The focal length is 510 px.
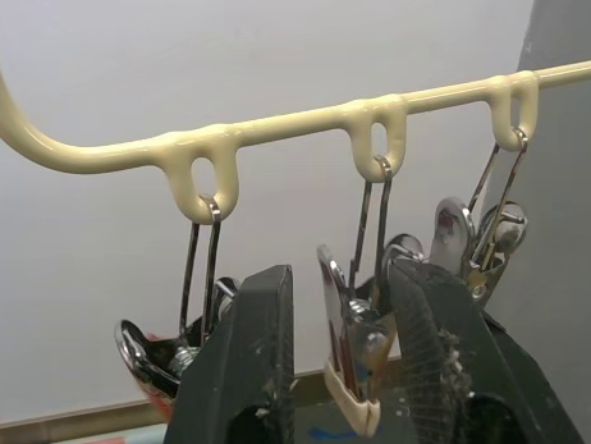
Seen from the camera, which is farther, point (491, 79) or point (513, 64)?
point (513, 64)

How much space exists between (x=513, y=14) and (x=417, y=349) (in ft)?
2.908

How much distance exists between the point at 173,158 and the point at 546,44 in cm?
85.7

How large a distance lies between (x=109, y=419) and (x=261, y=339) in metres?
1.016

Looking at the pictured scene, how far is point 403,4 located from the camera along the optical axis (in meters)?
0.769

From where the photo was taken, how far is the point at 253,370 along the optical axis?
0.225 feet

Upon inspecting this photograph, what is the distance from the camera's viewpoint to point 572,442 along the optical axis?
0.059 metres

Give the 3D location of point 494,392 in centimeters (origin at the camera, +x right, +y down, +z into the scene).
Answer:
(2.6, 2.2, 6.3)

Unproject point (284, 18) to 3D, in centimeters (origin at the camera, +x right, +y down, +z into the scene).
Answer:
(-1.6, -29.3, 73.6)

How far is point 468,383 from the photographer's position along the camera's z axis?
0.064 metres

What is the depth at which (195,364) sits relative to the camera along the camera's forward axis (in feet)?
0.236

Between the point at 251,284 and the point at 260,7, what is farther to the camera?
the point at 260,7

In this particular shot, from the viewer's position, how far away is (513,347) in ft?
0.230

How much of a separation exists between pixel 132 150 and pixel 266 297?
0.141 ft

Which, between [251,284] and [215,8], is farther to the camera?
[215,8]

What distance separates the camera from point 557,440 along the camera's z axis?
59mm

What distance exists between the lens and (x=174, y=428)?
6.3 centimetres

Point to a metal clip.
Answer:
[356,357]
